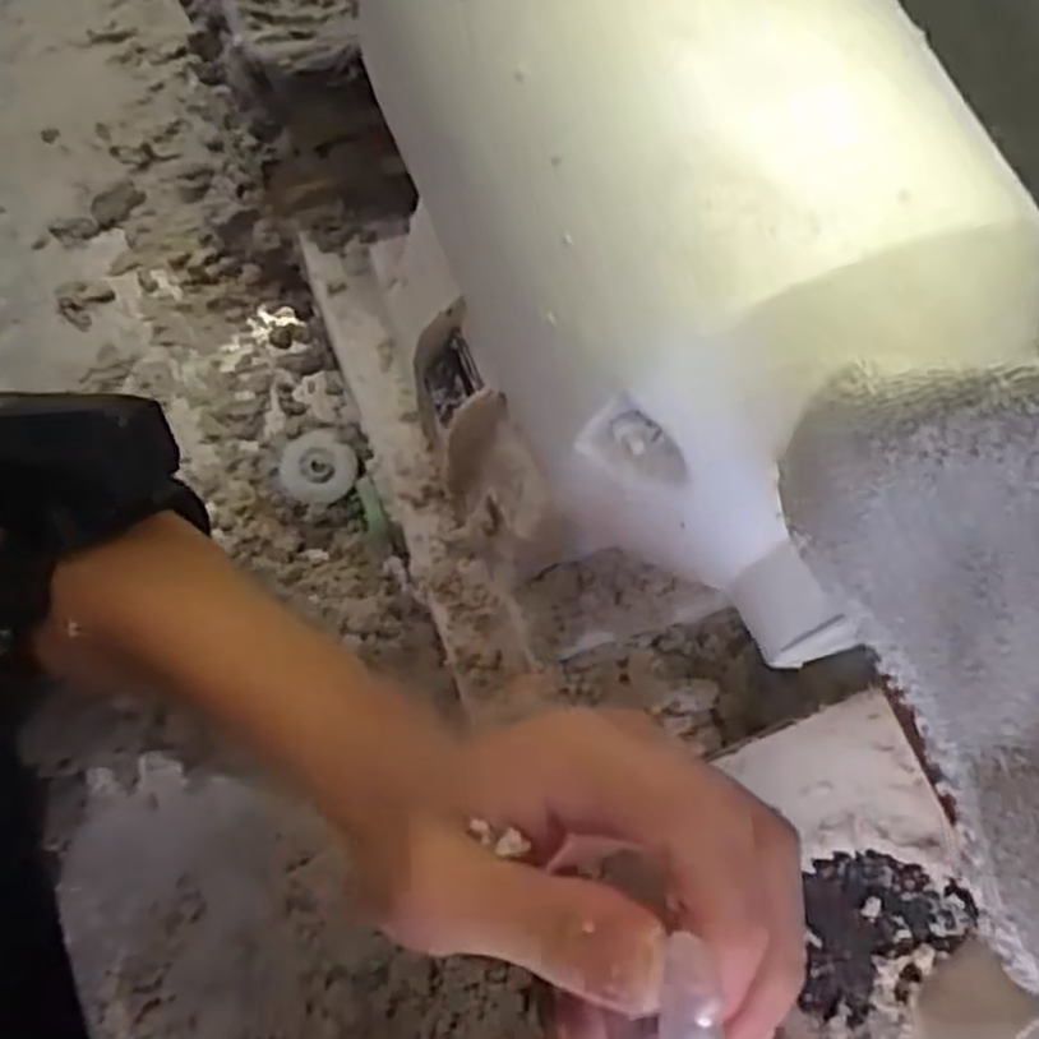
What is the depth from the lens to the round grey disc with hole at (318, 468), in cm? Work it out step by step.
Edges: (278, 467), (358, 467)
Actual span parallel to the image plane ~ 3.5 cm
Span in the image = 358 - 278 = 80 px
Focal length ~ 980 px
Depth = focal length * actual span / span in the image = 980 * 3.5 / 80 = 42.9 cm
